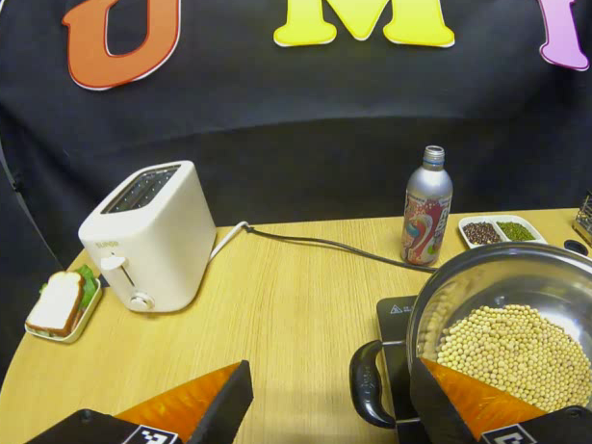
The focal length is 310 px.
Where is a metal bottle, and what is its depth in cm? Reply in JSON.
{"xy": [426, 211], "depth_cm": 36.2}
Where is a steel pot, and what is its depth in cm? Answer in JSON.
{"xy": [572, 291], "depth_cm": 26.4}
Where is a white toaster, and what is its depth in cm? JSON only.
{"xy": [147, 234], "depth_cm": 28.3}
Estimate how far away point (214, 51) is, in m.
0.404
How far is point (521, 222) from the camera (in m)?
0.478
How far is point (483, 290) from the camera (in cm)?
28.6
